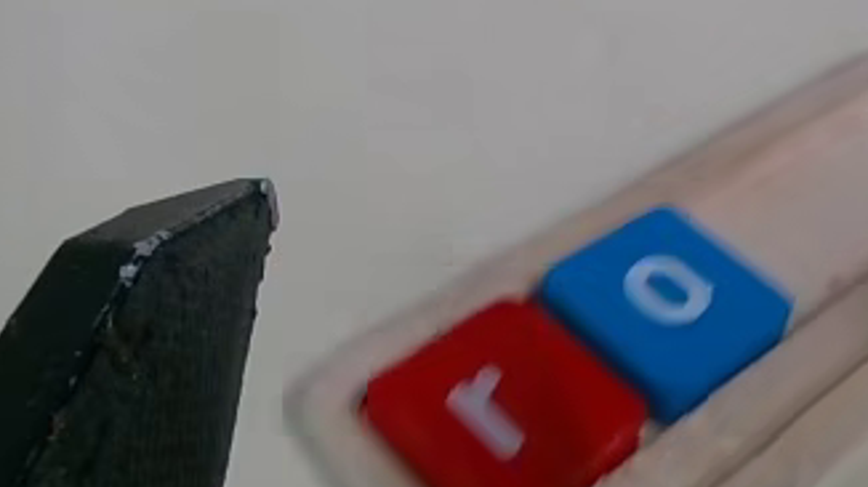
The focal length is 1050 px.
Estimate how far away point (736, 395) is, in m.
0.171
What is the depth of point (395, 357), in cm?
16.7
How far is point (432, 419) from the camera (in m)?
0.149
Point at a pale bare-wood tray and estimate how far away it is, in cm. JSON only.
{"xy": [842, 190], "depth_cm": 21.3}
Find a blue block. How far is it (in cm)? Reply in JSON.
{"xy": [664, 304], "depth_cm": 16.5}
